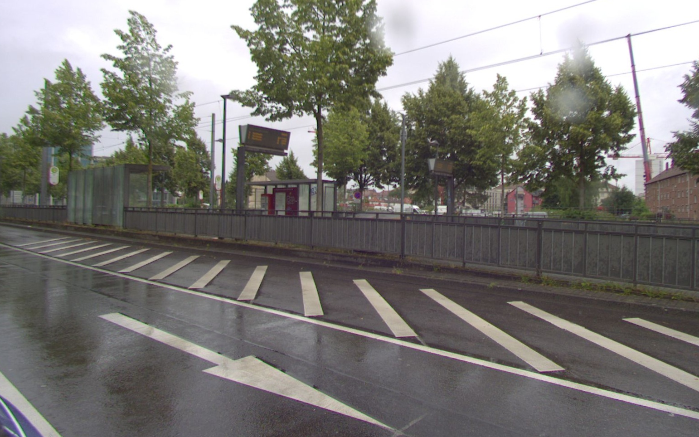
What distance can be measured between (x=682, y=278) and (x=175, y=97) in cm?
1782

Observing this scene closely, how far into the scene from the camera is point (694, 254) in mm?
5972

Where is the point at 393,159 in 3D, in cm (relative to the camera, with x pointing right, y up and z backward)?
(391, 503, -3961)

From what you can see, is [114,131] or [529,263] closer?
[529,263]

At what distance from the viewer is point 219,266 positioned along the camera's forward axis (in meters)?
11.5

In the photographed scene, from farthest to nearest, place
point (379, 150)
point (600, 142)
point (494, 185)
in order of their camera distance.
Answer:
1. point (379, 150)
2. point (494, 185)
3. point (600, 142)

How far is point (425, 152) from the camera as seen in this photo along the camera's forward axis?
3421cm

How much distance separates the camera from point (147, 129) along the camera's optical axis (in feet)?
56.6

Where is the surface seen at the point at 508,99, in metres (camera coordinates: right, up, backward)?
(7.35, 5.34, -20.32)

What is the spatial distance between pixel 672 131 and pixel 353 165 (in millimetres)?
19205

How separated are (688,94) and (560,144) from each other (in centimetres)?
729

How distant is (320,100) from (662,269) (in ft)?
25.1

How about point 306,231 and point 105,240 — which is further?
point 105,240

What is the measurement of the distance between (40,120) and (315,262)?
20.6 metres

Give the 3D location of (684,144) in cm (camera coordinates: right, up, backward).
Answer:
(1919, 410, -2481)

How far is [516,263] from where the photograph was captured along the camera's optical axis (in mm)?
7691

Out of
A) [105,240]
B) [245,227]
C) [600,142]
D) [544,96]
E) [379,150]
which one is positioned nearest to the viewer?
[245,227]

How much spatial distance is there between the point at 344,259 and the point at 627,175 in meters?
25.3

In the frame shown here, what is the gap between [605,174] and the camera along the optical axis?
94.1 feet

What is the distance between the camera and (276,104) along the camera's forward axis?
12.0 m

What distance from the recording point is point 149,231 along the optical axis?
17522 millimetres

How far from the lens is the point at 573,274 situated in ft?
23.4

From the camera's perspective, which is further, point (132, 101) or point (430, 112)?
point (430, 112)
